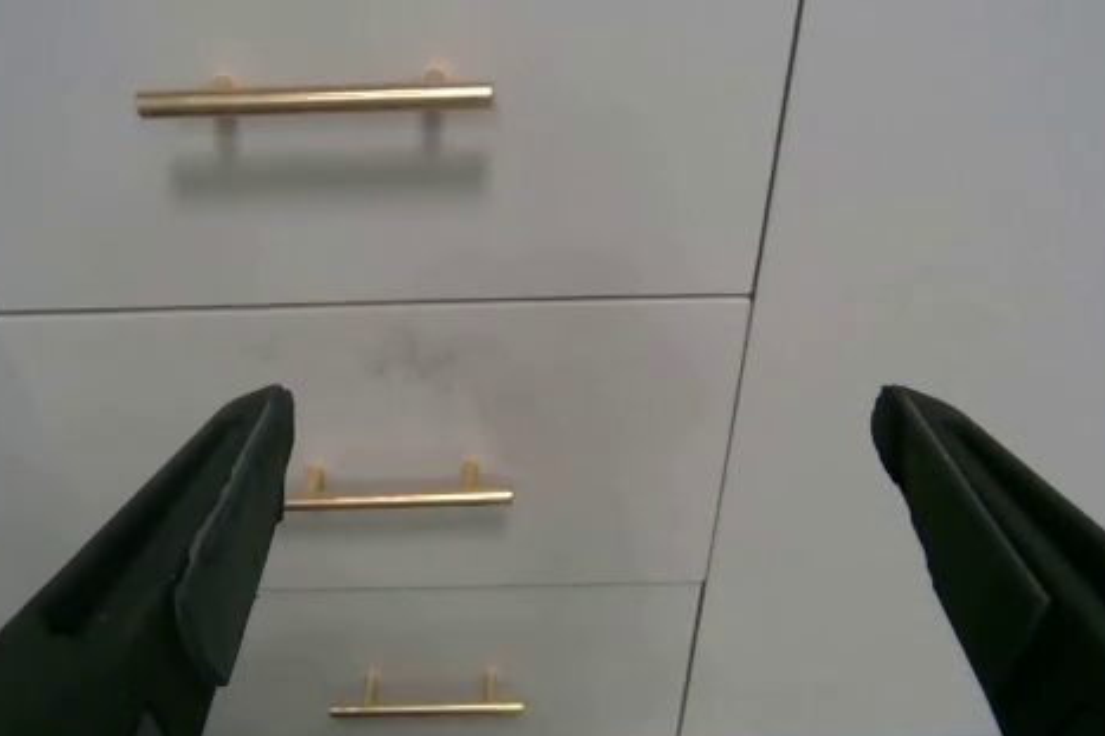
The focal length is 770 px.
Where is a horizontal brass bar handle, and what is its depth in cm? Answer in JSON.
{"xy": [216, 102], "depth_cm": 30.6}
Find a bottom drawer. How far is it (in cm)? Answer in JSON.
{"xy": [585, 647], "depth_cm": 59.4}
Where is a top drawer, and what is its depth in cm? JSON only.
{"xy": [578, 192], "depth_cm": 36.0}
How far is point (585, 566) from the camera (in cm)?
53.4
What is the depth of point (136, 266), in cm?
37.8
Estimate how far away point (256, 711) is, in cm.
65.6
